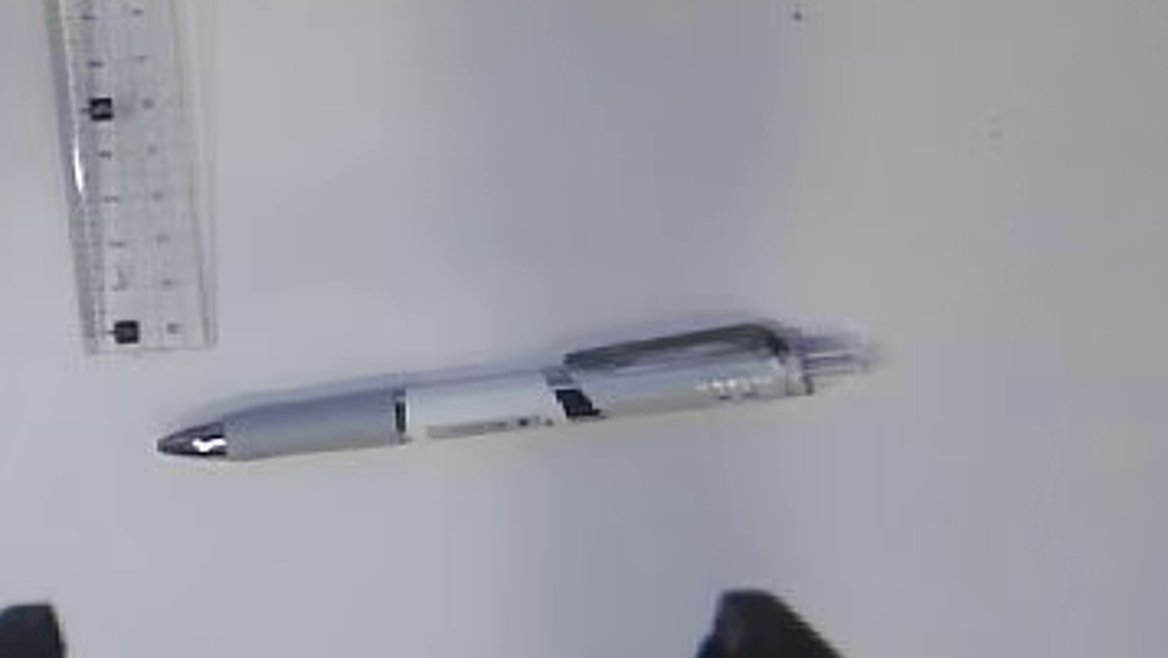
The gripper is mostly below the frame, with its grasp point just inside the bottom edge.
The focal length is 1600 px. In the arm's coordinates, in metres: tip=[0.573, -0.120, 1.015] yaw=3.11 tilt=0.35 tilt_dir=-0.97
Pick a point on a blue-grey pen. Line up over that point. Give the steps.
Blue-grey pen: at (754, 361)
Spot straight below the gripper: (575, 278)
Error right in the image ~ 0.036 m
Error up in the image ~ -0.015 m
Image right, in the arm's axes = (cos(yaw), sin(yaw)) = (cos(3.11), sin(3.11)) = (-1.000, 0.032)
Image up, in the arm's axes = (-sin(yaw), cos(yaw)) = (-0.032, -1.000)
Move = error right * image right + error up * image up = 0.036 * (-1.000, 0.032) + (-0.015) * (-0.032, -1.000) = (-0.036, 0.016) m
Target = tip + move = (0.573, -0.120) + (-0.036, 0.016) = (0.537, -0.104) m
Distance to move = sqrt((-0.036)**2 + 0.016**2) = 0.039 m
Lined up before the move (within 0.02 m)? 0.039 >= 0.02, so no
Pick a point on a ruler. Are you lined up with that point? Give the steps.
Ruler: at (142, 273)
Spot straight below the gripper: (575, 278)
Error right in the image ~ -0.096 m
Error up in the image ~ -0.001 m
Image right, in the arm's axes = (cos(yaw), sin(yaw)) = (cos(3.11), sin(3.11)) = (-1.000, 0.032)
Image up, in the arm's axes = (-sin(yaw), cos(yaw)) = (-0.032, -1.000)
Move = error right * image right + error up * image up = -0.096 * (-1.000, 0.032) + (-0.001) * (-0.032, -1.000) = (0.096, -0.002) m
Target = tip + move = (0.573, -0.120) + (0.096, -0.002) = (0.669, -0.122) m
Distance to move = sqrt(0.096**2 + (-0.002)**2) = 0.096 m
Lined up (within 0.02 m)? 0.096 >= 0.02, so no
